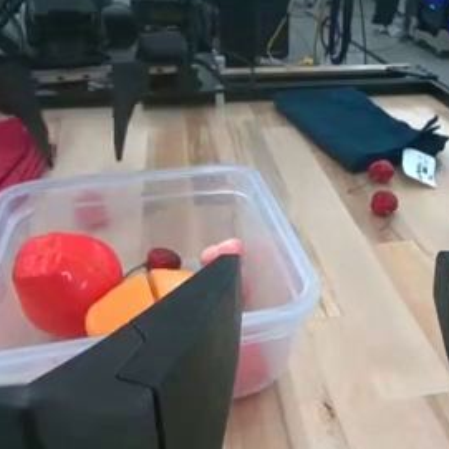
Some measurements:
[request] Which object lies further away from the lens, the red tomato at pixel <67, 265> or the small red ball at pixel <383, 201>?
[reply] small red ball
[request] open gripper how much for the red tomato at pixel <67, 265>? I need it in millimeters. Digits only.
[reply] 52
[request] Can you estimate how far the small red ball at pixel <383, 201> is from the red tomato at pixel <67, 265>? I need it in millimeters. Digits only.
[reply] 264
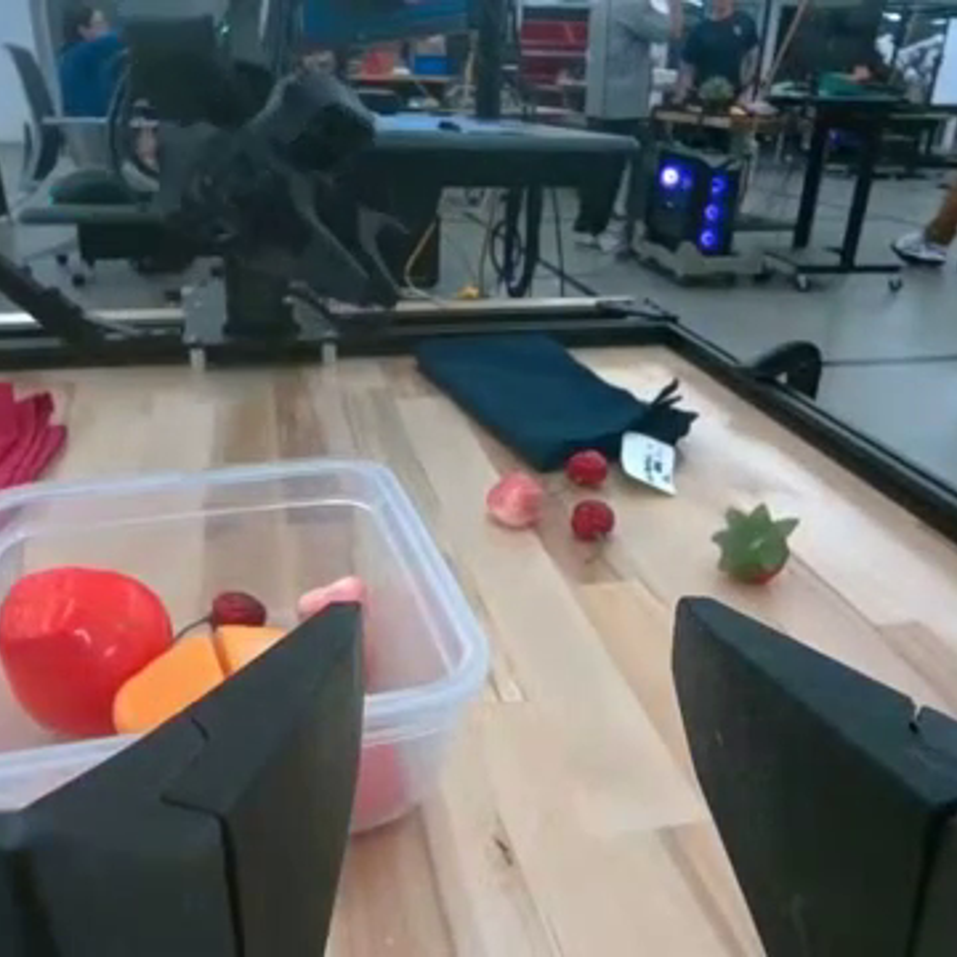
[request] Which object lies further away from the lens, the red tomato at pixel <83, 620> or the pink fruit at pixel <517, 495>?
[reply] pink fruit
[request] Can you estimate how far the pink fruit at pixel <517, 495> is from the red tomato at pixel <83, 620>? I need it in millimeters. Digits only.
[reply] 243
